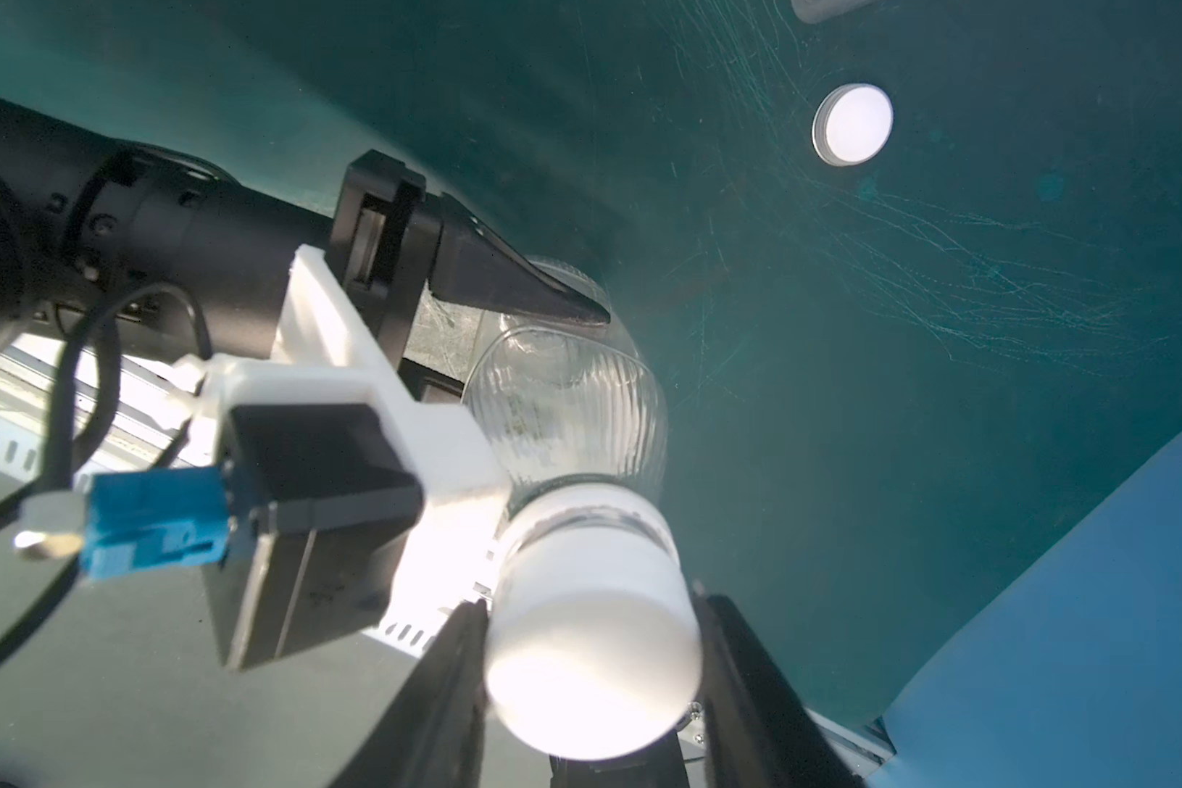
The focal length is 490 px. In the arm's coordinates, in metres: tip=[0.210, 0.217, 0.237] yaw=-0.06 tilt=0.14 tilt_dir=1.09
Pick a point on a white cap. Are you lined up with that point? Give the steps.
White cap: at (593, 650)
Going straight down, the gripper lands at: (567, 310)
Error right in the picture ≈ -0.004 m
Error up in the picture ≈ 0.010 m, after correcting for the viewing angle (in raw pixels, the point is below the landing spot)
Picture right, in the arm's axes = (cos(yaw), sin(yaw)) = (cos(-0.06), sin(-0.06)) = (0.998, -0.060)
Picture up, in the arm's axes = (-sin(yaw), cos(yaw)) = (0.060, 0.998)
Move = error right × picture right + error up × picture up = -0.004 × (0.998, -0.060) + 0.010 × (0.060, 0.998) = (-0.003, 0.010) m
Goal = tip + move = (0.210, 0.217) + (-0.003, 0.010) = (0.207, 0.227) m
Distance to move = √((-0.003)² + 0.010²) = 0.010 m
Lined up (within 0.02 m)? 0.010 < 0.02, so yes
